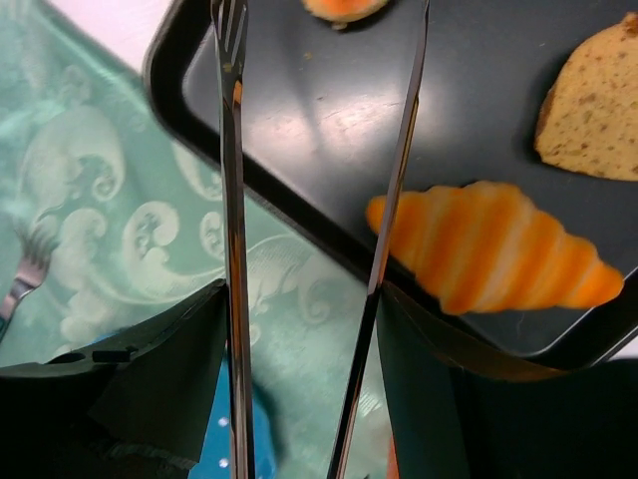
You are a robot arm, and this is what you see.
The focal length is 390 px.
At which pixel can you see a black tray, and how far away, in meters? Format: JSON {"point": [478, 81], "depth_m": 0.228}
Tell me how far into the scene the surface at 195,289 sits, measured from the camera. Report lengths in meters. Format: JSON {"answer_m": 0.294}
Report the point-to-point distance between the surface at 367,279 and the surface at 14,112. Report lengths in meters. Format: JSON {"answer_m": 0.284}
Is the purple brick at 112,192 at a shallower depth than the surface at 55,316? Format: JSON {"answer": null}
